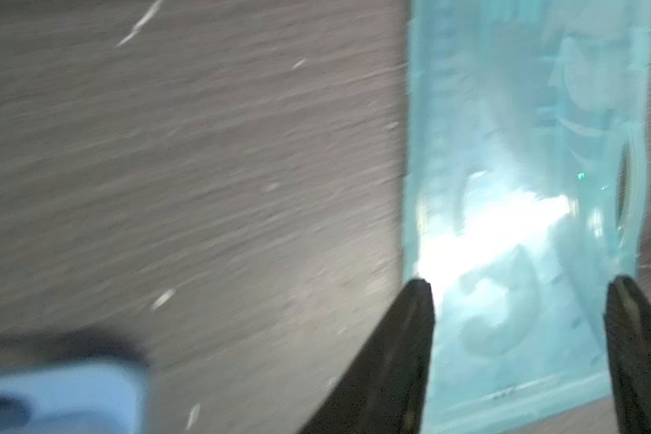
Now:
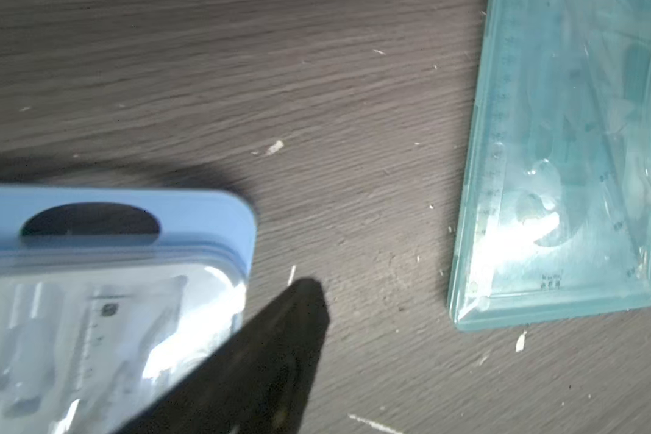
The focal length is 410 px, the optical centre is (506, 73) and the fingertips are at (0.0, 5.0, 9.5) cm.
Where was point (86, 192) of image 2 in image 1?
out of view
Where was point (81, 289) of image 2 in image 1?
out of view
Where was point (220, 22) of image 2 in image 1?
[87, 186]
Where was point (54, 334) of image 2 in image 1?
out of view
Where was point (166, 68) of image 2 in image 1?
[34, 241]
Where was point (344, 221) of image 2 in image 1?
[249, 355]
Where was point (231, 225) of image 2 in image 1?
[112, 395]
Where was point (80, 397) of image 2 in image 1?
out of view
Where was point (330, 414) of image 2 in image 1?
out of view
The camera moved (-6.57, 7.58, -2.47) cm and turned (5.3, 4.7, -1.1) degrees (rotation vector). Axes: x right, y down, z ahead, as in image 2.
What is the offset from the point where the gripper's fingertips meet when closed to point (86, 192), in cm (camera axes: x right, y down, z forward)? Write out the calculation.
In image 1: out of view, so can't triangulate
Depth by eye ~ 15.1 cm
Right of the camera ~ -15.6 cm
Down from the camera ~ 4.1 cm
Offset = (right, down, depth) - fingertips = (-15.6, 4.1, 15.1) - (0.0, 5.0, 9.5) = (-15.6, -0.9, 5.6) cm
Is that point where the fingertips would close? no
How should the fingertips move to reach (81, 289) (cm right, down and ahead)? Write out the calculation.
In image 1: out of view, so can't triangulate
Depth by eye ~ 13.8 cm
Right of the camera ~ -14.4 cm
Down from the camera ~ 6.8 cm
Offset = (right, down, depth) - fingertips = (-14.4, 6.8, 13.8) - (0.0, 5.0, 9.5) = (-14.4, 1.8, 4.3) cm
Is that point where the fingertips would close? no
